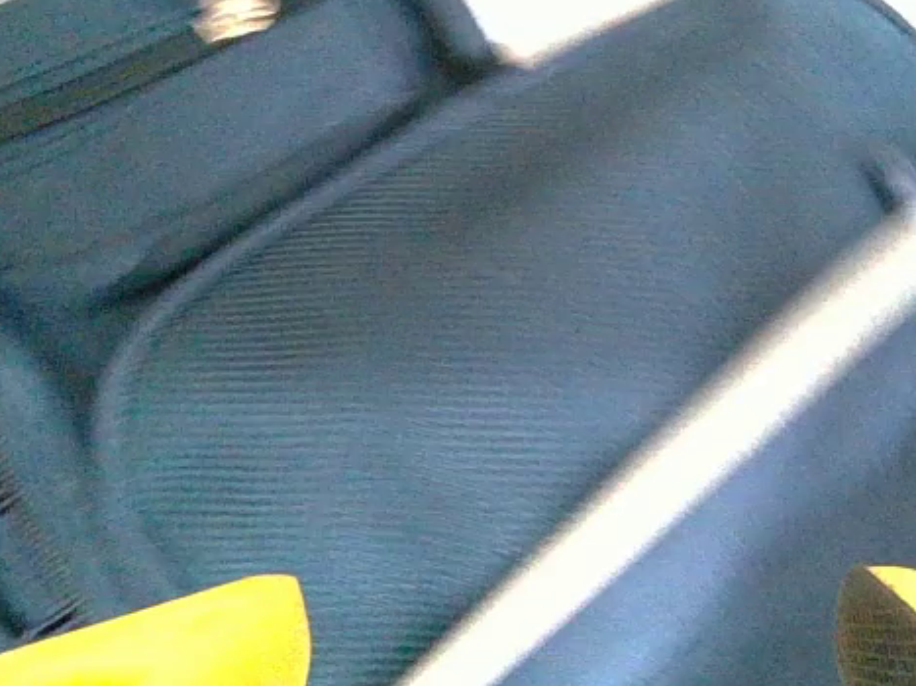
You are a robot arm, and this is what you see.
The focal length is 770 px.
pre-approach TCP alignment for the zip at (238, 6) ... 0.082 m left / 0.061 m up.
fingertip advance needed to reach the zip at (238, 6) ... 0.132 m.
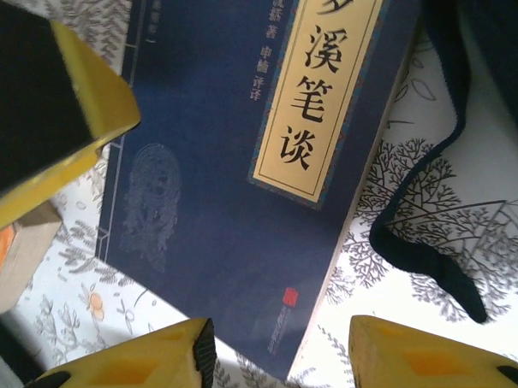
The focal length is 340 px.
pre-approach TCP alignment for the strap at (419, 258) ... 0.052 m right / 0.002 m up.
fingertip advance needed to reach the strap at (419, 258) ... 0.033 m.
